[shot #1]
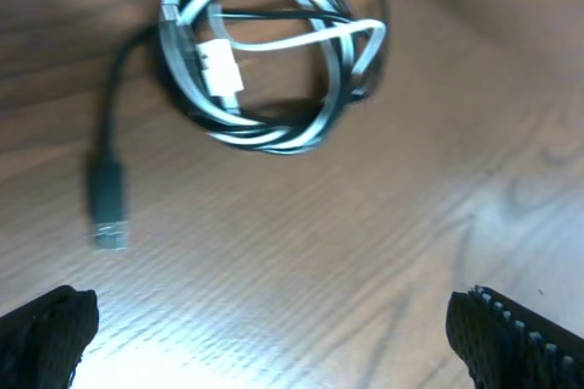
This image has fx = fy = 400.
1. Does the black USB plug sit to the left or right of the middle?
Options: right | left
left
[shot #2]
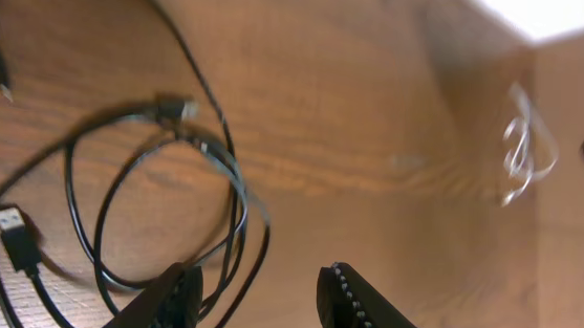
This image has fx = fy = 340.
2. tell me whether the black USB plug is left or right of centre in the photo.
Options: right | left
left
